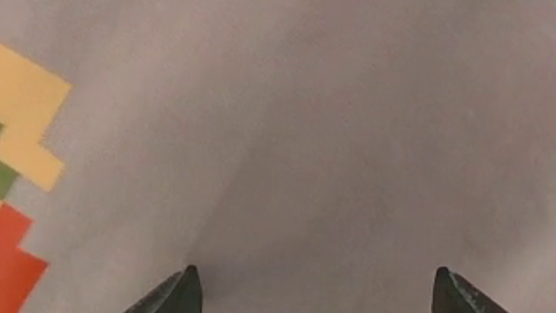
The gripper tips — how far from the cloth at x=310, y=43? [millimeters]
That's about 53 mm.

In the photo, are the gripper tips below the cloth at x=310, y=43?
Yes.

